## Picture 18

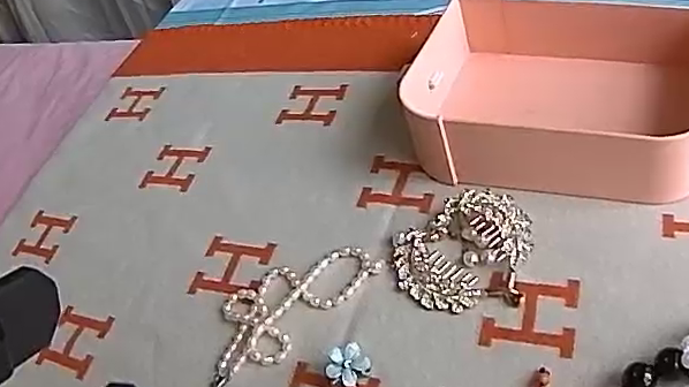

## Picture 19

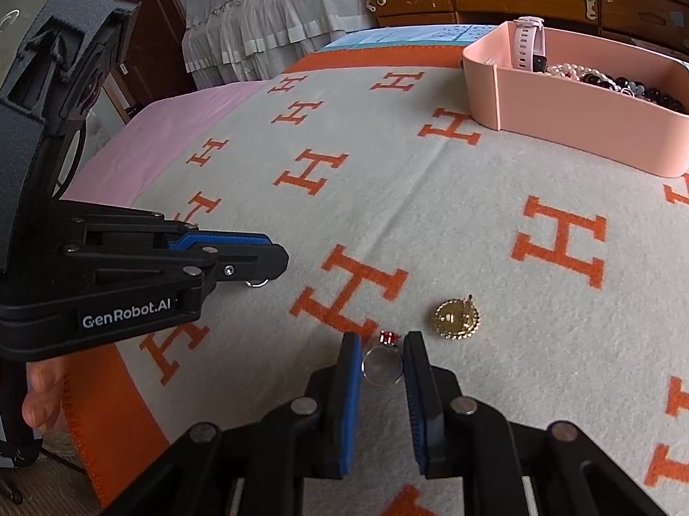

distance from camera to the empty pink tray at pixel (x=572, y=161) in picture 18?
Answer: That's 36.2 cm.
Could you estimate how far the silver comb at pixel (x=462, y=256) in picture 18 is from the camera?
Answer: Roughly 36.7 cm from the viewpoint.
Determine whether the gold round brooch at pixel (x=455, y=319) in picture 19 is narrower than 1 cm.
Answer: No
